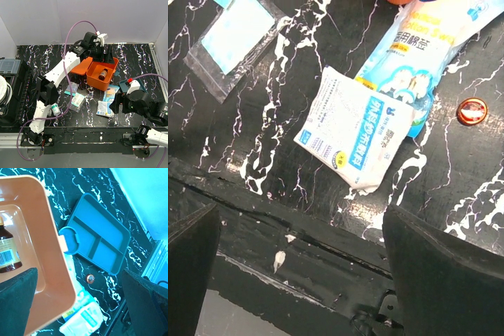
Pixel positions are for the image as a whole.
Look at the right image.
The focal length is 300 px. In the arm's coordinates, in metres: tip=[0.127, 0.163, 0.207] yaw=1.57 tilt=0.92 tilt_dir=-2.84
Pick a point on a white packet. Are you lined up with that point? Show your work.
White packet: at (357, 130)
Spot straight below the gripper: (361, 187)
Offset right in the image ~ -0.003 m
Offset up in the image ~ 0.058 m
Image right, in the arm's axes = (cos(yaw), sin(yaw)) = (cos(1.57), sin(1.57)) = (0.001, 1.000)
Image up, in the arm's axes = (-sin(yaw), cos(yaw)) = (-1.000, 0.001)
Move = offset right * image right + offset up * image up = -0.003 * (0.001, 1.000) + 0.058 * (-1.000, 0.001) = (-0.058, -0.003) m
Goal = tip + move = (0.127, 0.163) + (-0.058, -0.003) = (0.069, 0.160) m
Distance to move = sqrt((-0.058)**2 + (-0.003)**2) = 0.058 m
Lined up (within 0.02 m)? 0.058 >= 0.02, so no
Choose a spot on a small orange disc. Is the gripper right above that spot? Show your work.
Small orange disc: at (471, 110)
Spot straight below the gripper: (361, 187)
Offset right in the image ~ 0.104 m
Offset up in the image ~ 0.074 m
Image right, in the arm's axes = (cos(yaw), sin(yaw)) = (cos(1.57), sin(1.57)) = (0.001, 1.000)
Image up, in the arm's axes = (-sin(yaw), cos(yaw)) = (-1.000, 0.001)
Move = offset right * image right + offset up * image up = 0.104 * (0.001, 1.000) + 0.074 * (-1.000, 0.001) = (-0.074, 0.104) m
Goal = tip + move = (0.127, 0.163) + (-0.074, 0.104) = (0.053, 0.267) m
Distance to move = sqrt((-0.074)**2 + 0.104**2) = 0.128 m
Lined up (within 0.02 m)? 0.128 >= 0.02, so no
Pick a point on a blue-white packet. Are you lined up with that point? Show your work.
Blue-white packet: at (427, 49)
Spot straight below the gripper: (361, 187)
Offset right in the image ~ 0.064 m
Offset up in the image ~ 0.131 m
Image right, in the arm's axes = (cos(yaw), sin(yaw)) = (cos(1.57), sin(1.57)) = (0.001, 1.000)
Image up, in the arm's axes = (-sin(yaw), cos(yaw)) = (-1.000, 0.001)
Move = offset right * image right + offset up * image up = 0.064 * (0.001, 1.000) + 0.131 * (-1.000, 0.001) = (-0.131, 0.064) m
Goal = tip + move = (0.127, 0.163) + (-0.131, 0.064) = (-0.004, 0.227) m
Distance to move = sqrt((-0.131)**2 + 0.064**2) = 0.146 m
Lined up (within 0.02 m)? 0.146 >= 0.02, so no
